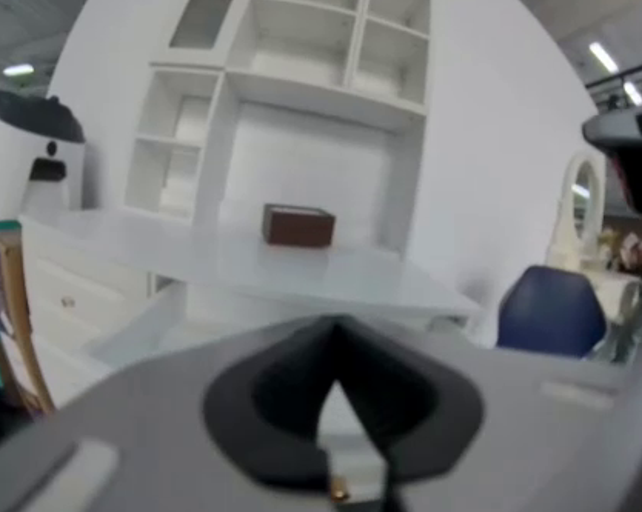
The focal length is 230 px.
<question>What is the distance between the surface at (194, 189) and the surface at (407, 300), measured point to point in centimeters?</question>
<answer>Roughly 62.7 centimeters in a straight line.</answer>
<question>From the viewpoint of this shot, is the surface at (407, 300) under 98 centimeters away? (yes/no)</question>
<answer>Yes</answer>
<question>I want the one farther from the camera, the surface at (345, 211) or the surface at (487, 279).</question>
<answer>The surface at (487, 279) is further away.</answer>
<question>How much farther than the surface at (194, 189) is the surface at (444, 180) from the camera in centimeters?</question>
<answer>It's 29.1 centimeters deeper.</answer>
<question>How much is the distance from the surface at (234, 82) to the surface at (345, 211) in centimeters?</question>
<answer>Straight line: 63.0 centimeters.</answer>
<question>Looking at this photo, what's the depth of the surface at (234, 82) in centimeters?</question>
<answer>Its depth is about 60.2 centimeters.</answer>
<question>How far into the scene is the surface at (476, 88), counting from the camera in centimeters?</question>
<answer>Close to 80.3 centimeters.</answer>
<question>Distance from the surface at (487, 279) to the surface at (476, 88) in centimeters?</question>
<answer>Approximately 98.5 centimeters.</answer>
